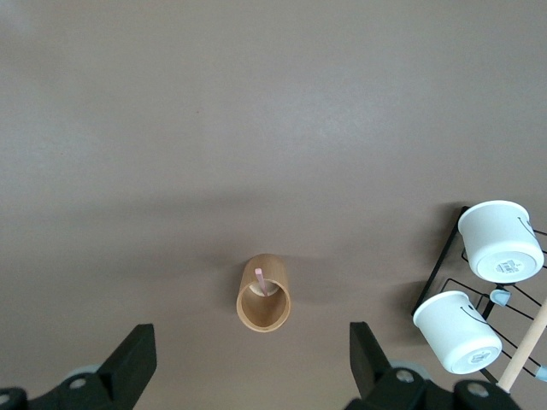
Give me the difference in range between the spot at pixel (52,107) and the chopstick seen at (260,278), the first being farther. 8.1 centimeters
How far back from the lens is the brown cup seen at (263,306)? 55.2 centimeters
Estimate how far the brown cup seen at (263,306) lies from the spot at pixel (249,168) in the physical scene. 23.3 centimeters
